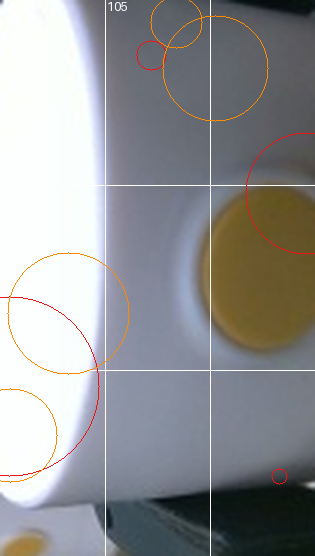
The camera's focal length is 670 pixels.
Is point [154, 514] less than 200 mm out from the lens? yes
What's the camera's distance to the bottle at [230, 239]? 61 mm
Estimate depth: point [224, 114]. 64 mm
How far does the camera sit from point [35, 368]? 68 mm
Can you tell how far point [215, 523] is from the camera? 73 mm
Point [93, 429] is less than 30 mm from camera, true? no
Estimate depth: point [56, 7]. 67 mm
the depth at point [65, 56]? 64 mm
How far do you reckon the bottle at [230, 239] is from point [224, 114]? 12 mm
